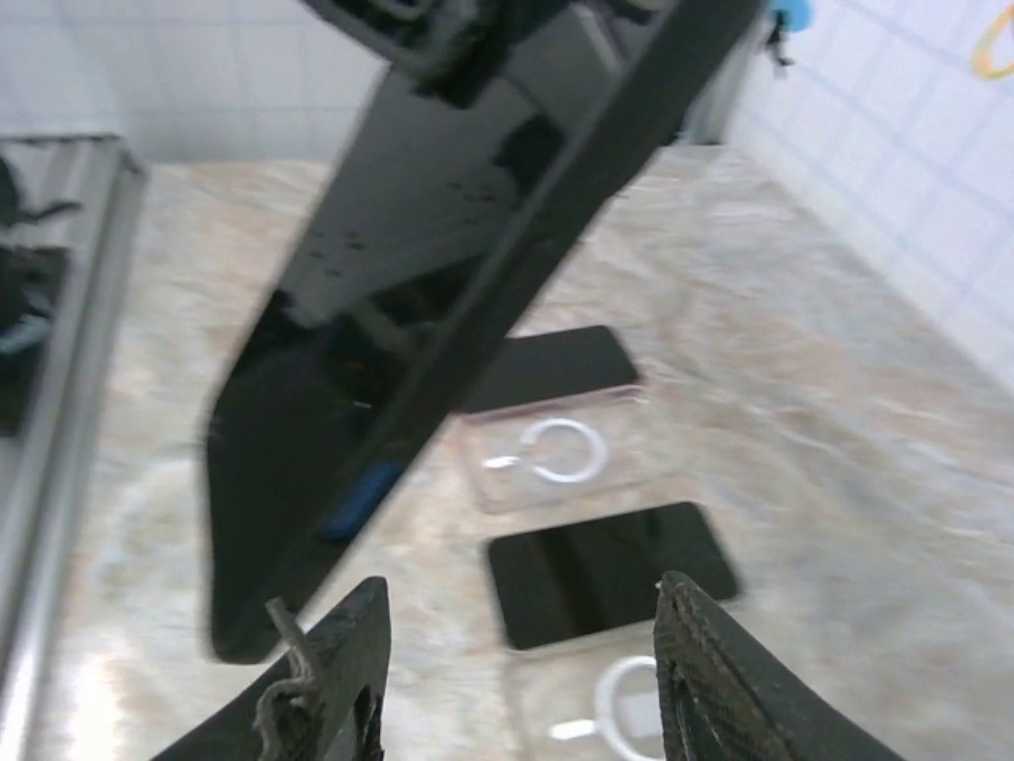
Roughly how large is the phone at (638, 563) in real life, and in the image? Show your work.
Actual size ~ 13.9 cm
Edge pixels: (498, 597), (719, 545)
Size in pixels = sqrt((719 - 498)**2 + (597 - 545)**2) = 227 px
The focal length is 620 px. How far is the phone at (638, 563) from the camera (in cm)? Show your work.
Distance from the camera = focal length * actual size / size in pixels = 620 * 13.9 / 227 = 38.0 cm
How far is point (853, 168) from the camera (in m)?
0.665
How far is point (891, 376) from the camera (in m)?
0.525
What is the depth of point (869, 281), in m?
0.627
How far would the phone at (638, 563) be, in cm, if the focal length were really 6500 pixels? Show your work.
Distance from the camera = focal length * actual size / size in pixels = 6500 * 13.9 / 227 = 398.0 cm
